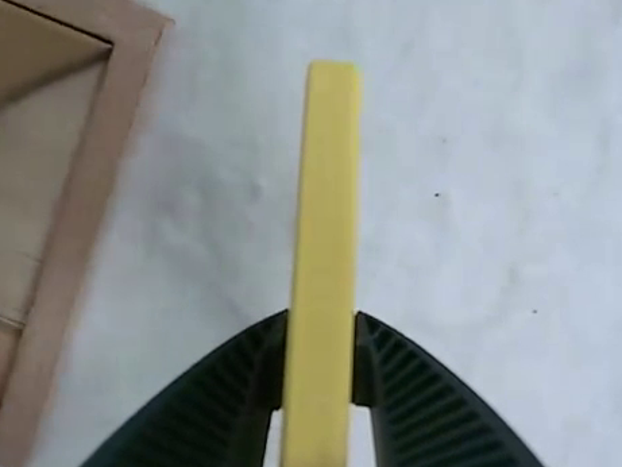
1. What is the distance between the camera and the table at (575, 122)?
14.9 cm
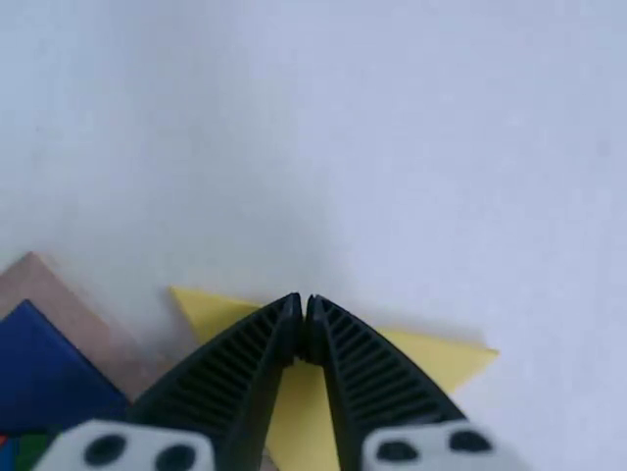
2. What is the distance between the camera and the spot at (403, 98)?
16.4 cm
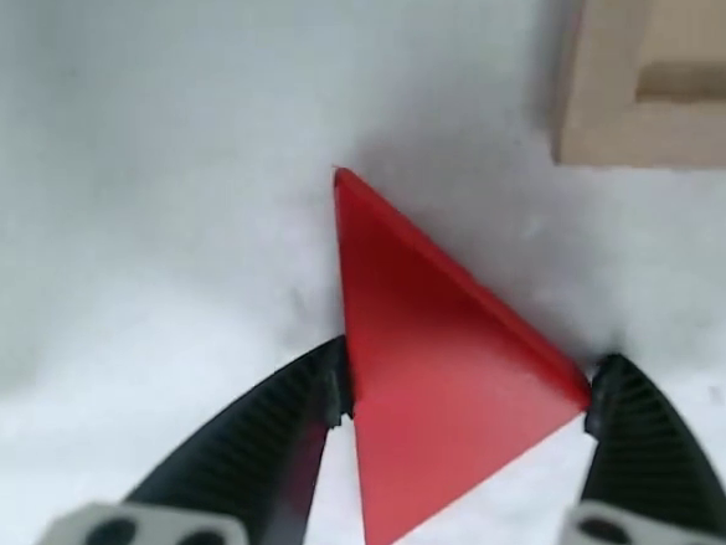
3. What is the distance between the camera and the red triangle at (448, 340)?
12.2 cm
